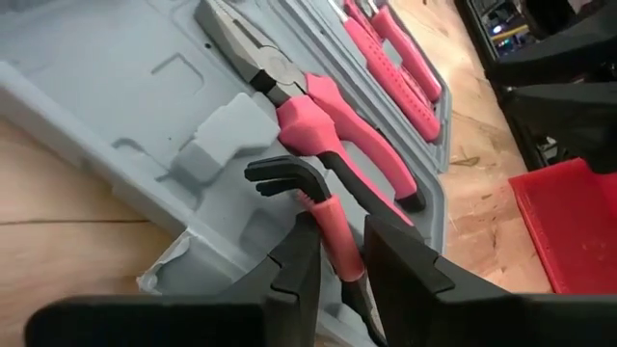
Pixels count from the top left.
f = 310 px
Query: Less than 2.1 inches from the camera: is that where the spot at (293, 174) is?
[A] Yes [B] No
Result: [B] No
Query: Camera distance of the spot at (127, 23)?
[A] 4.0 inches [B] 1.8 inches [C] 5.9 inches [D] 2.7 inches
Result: [A] 4.0 inches
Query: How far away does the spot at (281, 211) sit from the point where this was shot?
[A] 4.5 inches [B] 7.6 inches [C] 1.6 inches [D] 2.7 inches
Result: [A] 4.5 inches
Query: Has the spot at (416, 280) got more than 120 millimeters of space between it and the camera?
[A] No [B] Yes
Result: [A] No
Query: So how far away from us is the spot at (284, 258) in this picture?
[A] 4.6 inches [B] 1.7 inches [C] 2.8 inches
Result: [C] 2.8 inches
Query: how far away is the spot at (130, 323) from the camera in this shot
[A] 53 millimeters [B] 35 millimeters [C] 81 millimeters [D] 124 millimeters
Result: [B] 35 millimeters
